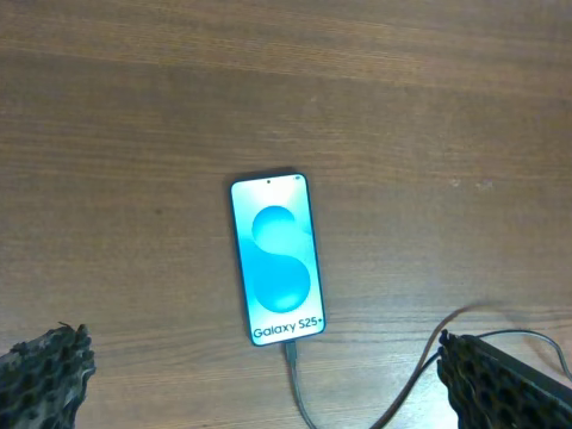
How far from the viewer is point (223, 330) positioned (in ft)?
1.19

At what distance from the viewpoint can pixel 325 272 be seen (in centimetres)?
38.9

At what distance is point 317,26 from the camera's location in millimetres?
383

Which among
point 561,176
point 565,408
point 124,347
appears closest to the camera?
point 565,408

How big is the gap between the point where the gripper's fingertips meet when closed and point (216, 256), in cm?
27.2

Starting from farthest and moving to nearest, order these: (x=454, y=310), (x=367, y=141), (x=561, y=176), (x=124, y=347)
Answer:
(x=561, y=176) > (x=454, y=310) > (x=367, y=141) > (x=124, y=347)

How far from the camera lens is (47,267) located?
32.2 centimetres

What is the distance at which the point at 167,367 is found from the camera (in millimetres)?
350

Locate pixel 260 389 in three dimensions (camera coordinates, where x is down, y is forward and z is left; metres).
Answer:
(0.170, 0.374, 0.025)

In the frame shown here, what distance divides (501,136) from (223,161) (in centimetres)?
31.5

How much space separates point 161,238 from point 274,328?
13.5cm

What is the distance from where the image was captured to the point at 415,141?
41.4 cm

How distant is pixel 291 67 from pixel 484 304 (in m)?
0.33

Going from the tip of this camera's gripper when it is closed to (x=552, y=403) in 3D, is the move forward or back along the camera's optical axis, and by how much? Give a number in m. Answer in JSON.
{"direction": "back", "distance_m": 0.030}

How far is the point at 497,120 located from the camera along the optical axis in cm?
44.1

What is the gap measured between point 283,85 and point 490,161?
0.25 meters

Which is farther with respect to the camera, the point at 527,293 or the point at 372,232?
the point at 527,293

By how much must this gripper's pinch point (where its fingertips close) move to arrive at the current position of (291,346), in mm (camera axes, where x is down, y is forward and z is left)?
(95, 284, -9)

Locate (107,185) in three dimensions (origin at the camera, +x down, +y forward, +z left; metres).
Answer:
(-0.026, 0.334, 0.157)

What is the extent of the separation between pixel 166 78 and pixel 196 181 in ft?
0.32

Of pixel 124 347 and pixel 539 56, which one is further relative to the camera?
pixel 539 56

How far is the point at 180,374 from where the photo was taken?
353 mm

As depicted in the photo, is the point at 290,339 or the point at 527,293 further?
the point at 527,293

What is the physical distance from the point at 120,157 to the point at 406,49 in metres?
0.31

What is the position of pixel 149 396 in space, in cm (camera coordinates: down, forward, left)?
(16.6, 34.6, 12.5)

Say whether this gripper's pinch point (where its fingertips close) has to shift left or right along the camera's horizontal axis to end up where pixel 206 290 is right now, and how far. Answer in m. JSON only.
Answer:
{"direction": "left", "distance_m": 0.070}

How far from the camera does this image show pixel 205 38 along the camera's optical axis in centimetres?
35.4
